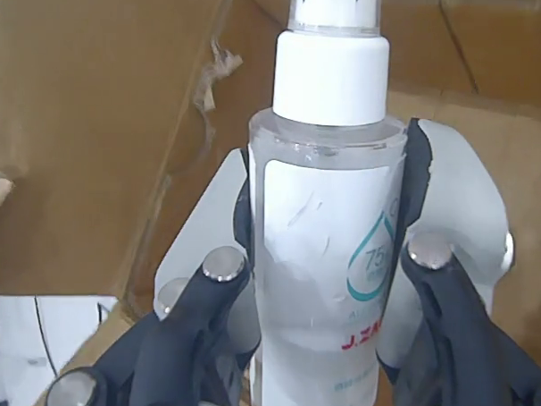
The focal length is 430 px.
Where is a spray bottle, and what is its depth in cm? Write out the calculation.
Location: (328, 155)
Edge pixels: (251, 165), (402, 165)
Apparent size = 402 - 251 = 151 px
Actual size ≈ 3.8 cm
Distance = focal length * actual size / apparent size = 430 * 3.8 / 151 = 10.8 cm
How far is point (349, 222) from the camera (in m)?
0.104
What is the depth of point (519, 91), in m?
0.310
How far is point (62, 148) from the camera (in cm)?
24.1
